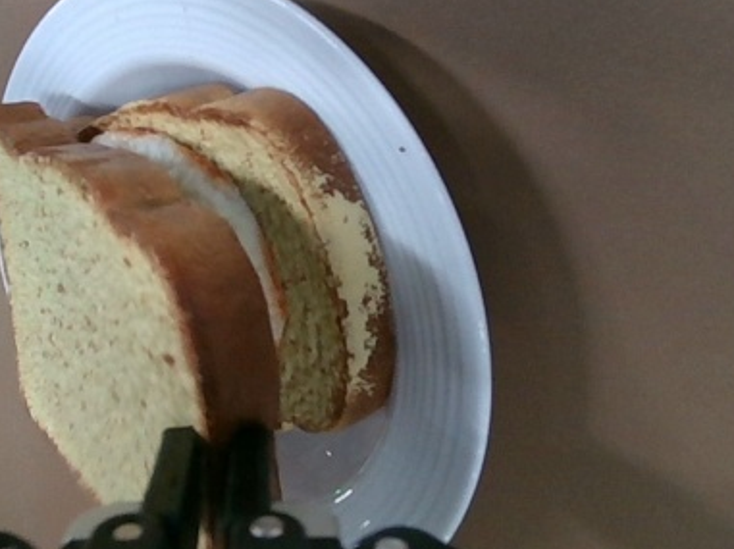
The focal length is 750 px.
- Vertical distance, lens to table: 18.9 centimetres.
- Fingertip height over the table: 9.0 centimetres.
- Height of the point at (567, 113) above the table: 0.0 centimetres.
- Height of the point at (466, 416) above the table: 3.0 centimetres.
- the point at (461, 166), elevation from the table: 0.0 centimetres.
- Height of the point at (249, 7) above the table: 2.9 centimetres.
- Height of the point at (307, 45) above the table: 2.9 centimetres.
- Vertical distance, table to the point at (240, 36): 2.9 centimetres.
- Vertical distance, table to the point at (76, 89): 3.0 centimetres.
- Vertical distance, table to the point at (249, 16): 2.9 centimetres.
